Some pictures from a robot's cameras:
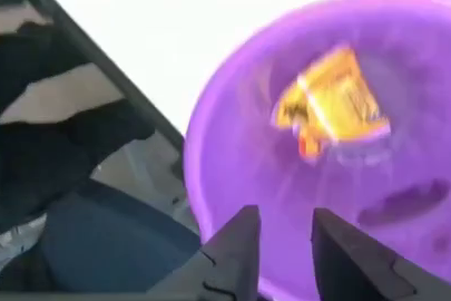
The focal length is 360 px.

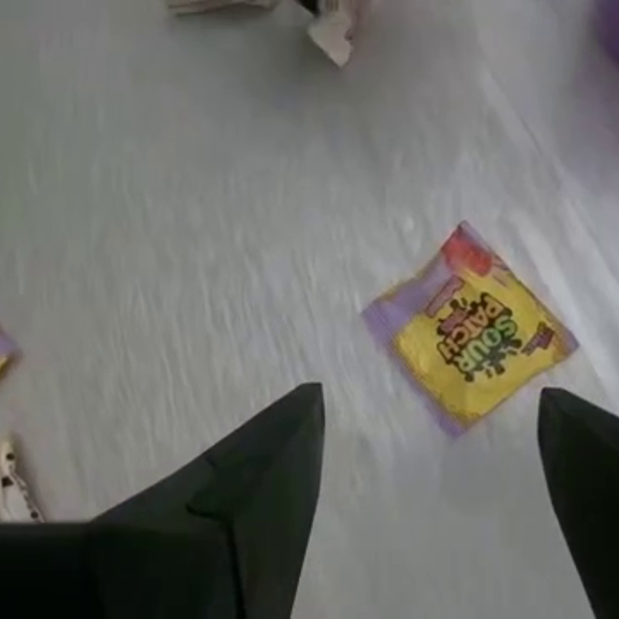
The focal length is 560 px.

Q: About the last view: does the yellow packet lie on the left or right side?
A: right
